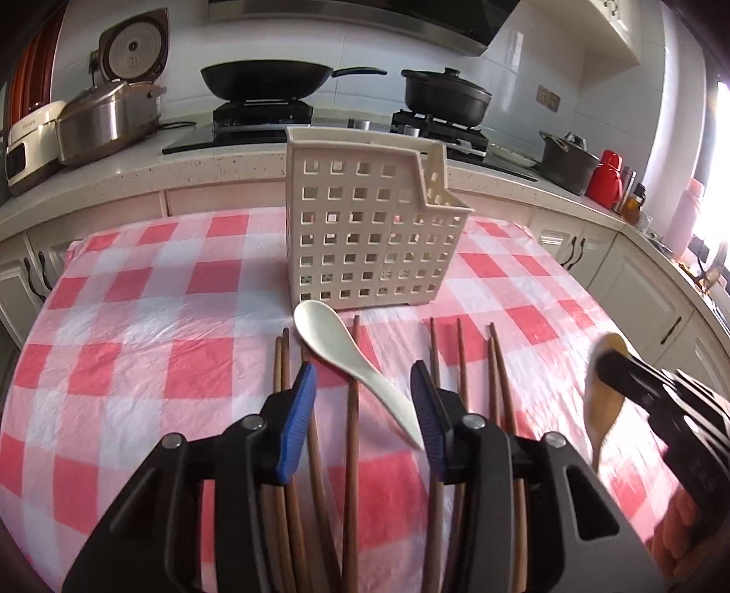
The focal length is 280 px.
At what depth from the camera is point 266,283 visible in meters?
0.271

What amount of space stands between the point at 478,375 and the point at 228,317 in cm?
22.4

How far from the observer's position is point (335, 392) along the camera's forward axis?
19.4 cm

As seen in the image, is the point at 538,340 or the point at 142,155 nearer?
the point at 538,340

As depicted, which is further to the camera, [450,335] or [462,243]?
[462,243]

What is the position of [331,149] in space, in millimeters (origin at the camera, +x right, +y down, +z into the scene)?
(-20, -92, 155)

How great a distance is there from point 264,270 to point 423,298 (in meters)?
0.166

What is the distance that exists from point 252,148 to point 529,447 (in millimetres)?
435

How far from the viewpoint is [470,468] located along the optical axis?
6.3 cm

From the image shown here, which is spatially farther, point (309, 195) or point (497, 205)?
point (497, 205)

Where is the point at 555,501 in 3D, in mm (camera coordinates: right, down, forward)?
(46, 48, 42)

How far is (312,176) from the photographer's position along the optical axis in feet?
0.535

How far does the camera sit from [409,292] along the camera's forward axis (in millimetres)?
261

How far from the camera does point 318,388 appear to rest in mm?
194

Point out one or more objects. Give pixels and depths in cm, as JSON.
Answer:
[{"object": "white spoon", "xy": [346, 356], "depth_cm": 21.1}, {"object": "white perforated utensil basket", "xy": [365, 227], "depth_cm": 20.1}, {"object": "checked tablecloth", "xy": [136, 319], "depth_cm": 20.4}]

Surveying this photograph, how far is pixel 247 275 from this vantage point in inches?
10.90

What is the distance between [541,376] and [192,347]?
1.038 feet

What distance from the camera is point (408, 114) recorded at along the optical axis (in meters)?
0.635
